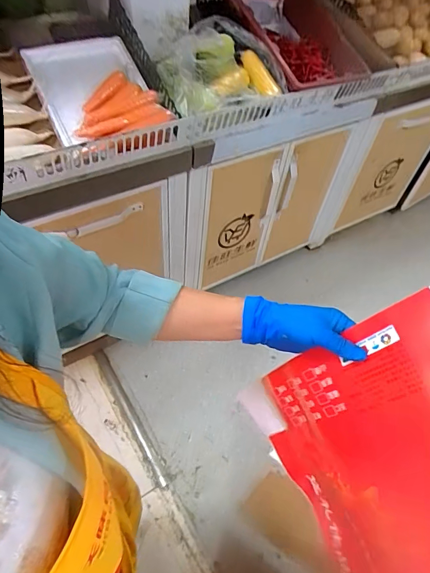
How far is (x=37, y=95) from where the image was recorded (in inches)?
39.62

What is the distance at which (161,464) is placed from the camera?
133.4 cm

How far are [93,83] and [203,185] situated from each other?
419 millimetres

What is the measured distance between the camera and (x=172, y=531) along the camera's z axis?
1.219m

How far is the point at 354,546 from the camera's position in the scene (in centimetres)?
51.3

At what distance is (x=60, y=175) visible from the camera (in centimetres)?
92.4

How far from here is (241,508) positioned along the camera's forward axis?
124.6 centimetres

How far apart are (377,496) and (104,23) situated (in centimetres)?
142.0

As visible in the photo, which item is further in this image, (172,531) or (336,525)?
(172,531)

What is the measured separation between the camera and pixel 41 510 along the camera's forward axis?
0.268 m

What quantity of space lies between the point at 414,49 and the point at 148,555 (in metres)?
1.963

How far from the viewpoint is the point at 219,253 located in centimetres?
157.3

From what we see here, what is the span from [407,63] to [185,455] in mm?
1629

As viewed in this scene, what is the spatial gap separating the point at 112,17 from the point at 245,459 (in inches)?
58.78

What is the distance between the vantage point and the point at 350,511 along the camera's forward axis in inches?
19.49

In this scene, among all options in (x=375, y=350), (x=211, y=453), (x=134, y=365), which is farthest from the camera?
(x=134, y=365)

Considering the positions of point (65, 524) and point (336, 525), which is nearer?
point (65, 524)

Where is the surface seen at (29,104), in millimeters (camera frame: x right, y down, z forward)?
(-476, -469, 982)

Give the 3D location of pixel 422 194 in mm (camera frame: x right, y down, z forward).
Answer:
(1242, -552, 2293)

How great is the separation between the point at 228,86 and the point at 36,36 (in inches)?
23.91

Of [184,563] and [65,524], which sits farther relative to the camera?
[184,563]

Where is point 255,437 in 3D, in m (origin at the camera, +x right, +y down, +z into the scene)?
(0.143, 0.533, 1.346)

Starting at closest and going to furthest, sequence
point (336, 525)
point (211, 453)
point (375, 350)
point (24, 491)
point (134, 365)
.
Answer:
point (24, 491)
point (375, 350)
point (336, 525)
point (211, 453)
point (134, 365)
